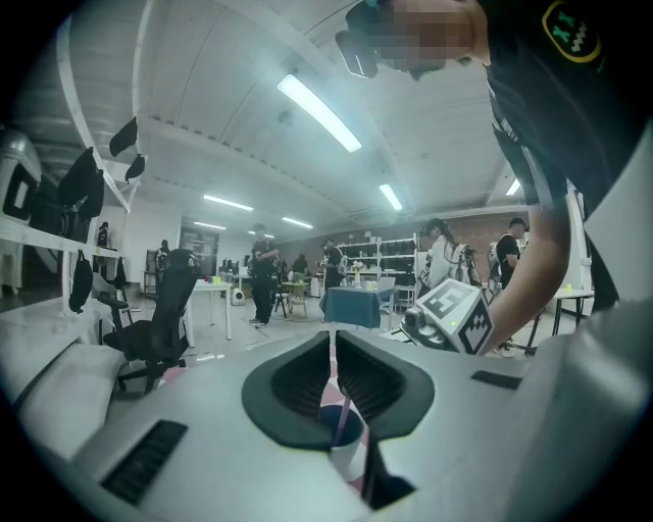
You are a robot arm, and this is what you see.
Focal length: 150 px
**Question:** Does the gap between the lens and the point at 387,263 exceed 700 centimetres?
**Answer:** no

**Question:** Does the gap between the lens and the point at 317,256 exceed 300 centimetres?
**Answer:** yes

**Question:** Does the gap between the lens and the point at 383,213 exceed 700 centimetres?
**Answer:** no

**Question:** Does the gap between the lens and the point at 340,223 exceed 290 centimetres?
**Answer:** yes

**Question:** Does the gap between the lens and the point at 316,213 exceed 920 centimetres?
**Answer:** no

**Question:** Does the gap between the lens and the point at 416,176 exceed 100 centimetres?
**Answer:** yes

